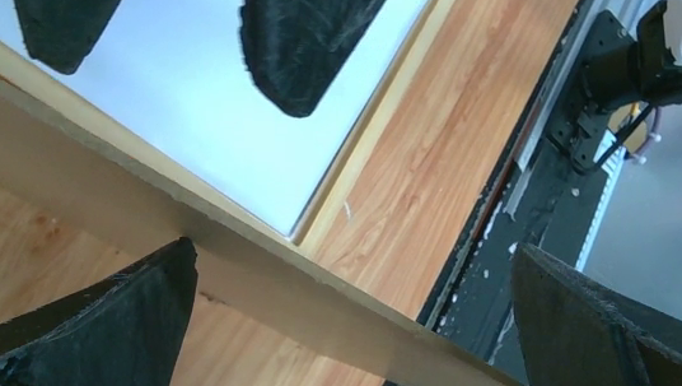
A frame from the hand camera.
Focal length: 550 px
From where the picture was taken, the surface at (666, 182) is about 65.7 centimeters away.
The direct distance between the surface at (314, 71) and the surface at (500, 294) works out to 47.2 centimeters.
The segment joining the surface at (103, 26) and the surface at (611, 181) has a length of 59.1 centimeters.
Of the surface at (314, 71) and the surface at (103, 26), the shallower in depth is the surface at (314, 71).
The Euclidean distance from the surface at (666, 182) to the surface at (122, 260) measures 61.7 centimeters.
